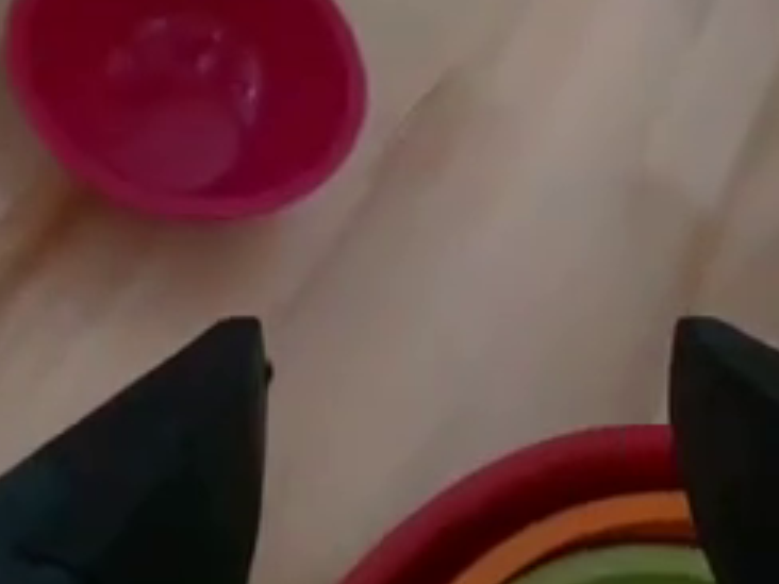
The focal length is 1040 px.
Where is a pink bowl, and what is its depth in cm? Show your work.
Pixel: (180, 39)
Edge pixels: (11, 68), (362, 68)
Size in pixels = 362 - 11 = 351 px
Real size ≈ 11.4 cm
Distance = focal length * real size / size in pixels = 1040 * 11.4 / 351 = 33.8 cm
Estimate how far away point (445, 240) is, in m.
0.396
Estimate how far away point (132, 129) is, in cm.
36.2
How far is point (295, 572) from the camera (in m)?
0.319
